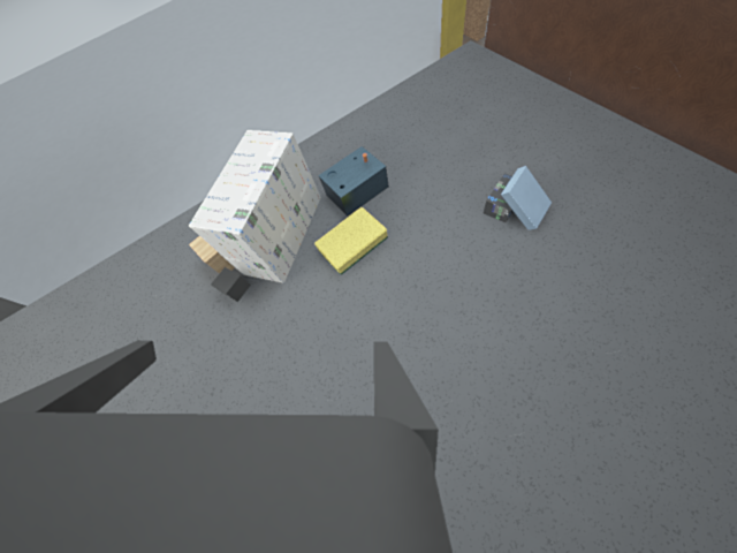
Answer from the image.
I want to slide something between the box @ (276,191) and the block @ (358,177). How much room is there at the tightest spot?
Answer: Approx. 1.1 centimetres.
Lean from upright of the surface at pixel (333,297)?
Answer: Approx. 90°.
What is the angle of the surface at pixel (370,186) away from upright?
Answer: Approx. 1°.
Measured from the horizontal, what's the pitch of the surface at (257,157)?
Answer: Approx. 0°.
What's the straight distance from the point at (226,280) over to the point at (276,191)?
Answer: Approx. 16.1 centimetres.
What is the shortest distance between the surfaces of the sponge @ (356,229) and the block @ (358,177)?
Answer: Approx. 1.9 centimetres.
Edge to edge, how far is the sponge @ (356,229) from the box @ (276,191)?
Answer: Approx. 3.6 centimetres.
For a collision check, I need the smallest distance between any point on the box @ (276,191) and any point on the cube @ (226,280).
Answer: Approx. 0.9 centimetres.
